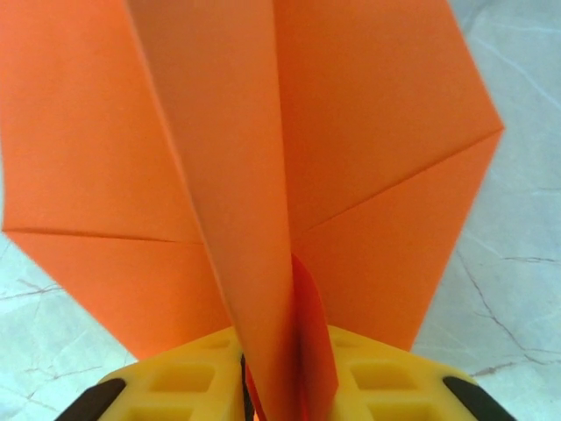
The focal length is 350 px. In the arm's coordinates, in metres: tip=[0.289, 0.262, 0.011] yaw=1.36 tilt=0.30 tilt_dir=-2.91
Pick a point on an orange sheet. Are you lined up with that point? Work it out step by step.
Orange sheet: at (135, 110)
Where the gripper would land: (281, 341)
Error right in the picture ~ -0.035 m
Error up in the picture ~ 0.061 m
Picture right, in the arm's axes = (cos(yaw), sin(yaw)) = (cos(1.36), sin(1.36)) = (0.209, 0.978)
Picture up, in the arm's axes = (-sin(yaw), cos(yaw)) = (-0.978, 0.209)
Move = error right * picture right + error up * picture up = -0.035 * (0.209, 0.978) + 0.061 * (-0.978, 0.209) = (-0.067, -0.021) m
Target = tip + move = (0.289, 0.262) + (-0.067, -0.021) = (0.222, 0.241) m
Length of the move = sqrt((-0.067)**2 + (-0.021)**2) = 0.070 m
Lined up (within 0.02 m)? 0.070 >= 0.02, so no
